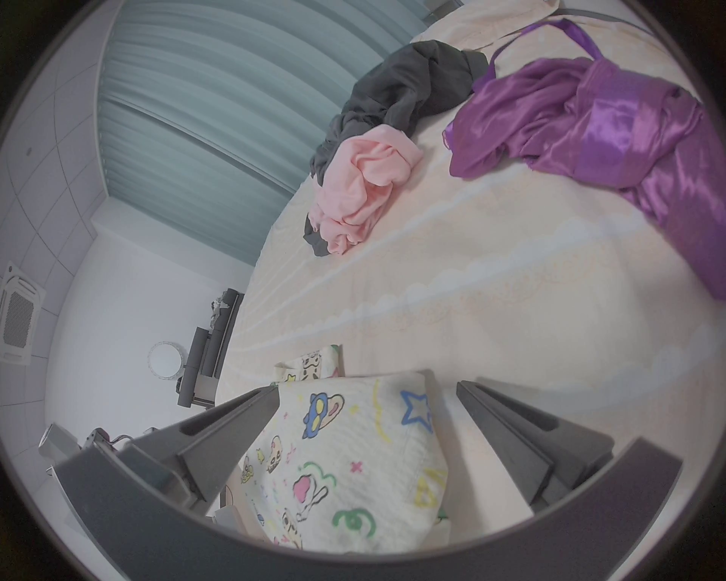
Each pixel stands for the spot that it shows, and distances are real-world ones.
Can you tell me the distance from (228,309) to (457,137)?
2.900m

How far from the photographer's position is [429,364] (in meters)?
0.119

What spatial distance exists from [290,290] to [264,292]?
292 mm

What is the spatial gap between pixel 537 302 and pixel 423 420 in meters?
0.087

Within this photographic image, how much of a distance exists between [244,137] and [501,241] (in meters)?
1.806

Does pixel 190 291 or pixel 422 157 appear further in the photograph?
pixel 190 291

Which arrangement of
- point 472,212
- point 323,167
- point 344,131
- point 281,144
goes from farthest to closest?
point 281,144 > point 323,167 > point 344,131 > point 472,212

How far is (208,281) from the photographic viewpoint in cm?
226.2

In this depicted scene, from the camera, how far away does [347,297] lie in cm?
22.2

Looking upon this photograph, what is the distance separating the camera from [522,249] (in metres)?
0.096

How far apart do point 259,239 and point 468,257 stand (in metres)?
2.476

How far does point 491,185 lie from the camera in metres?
0.126

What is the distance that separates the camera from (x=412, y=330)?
13.9 cm

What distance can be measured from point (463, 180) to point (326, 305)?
8.23 inches

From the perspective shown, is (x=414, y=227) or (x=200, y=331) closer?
(x=414, y=227)

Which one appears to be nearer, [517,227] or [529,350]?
[529,350]

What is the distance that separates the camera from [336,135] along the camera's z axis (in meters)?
0.219

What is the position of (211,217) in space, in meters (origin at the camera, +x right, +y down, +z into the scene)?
(-1.724, -0.846, 1.817)

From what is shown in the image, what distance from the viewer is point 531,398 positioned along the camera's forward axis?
68mm

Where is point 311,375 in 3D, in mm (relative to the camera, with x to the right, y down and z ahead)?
(-58, 96, 212)

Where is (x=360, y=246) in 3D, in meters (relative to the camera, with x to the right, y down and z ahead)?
(-0.003, -0.057, 0.244)

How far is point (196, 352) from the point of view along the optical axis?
6.283 feet

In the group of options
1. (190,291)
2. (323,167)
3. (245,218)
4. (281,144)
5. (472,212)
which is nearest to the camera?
(472,212)
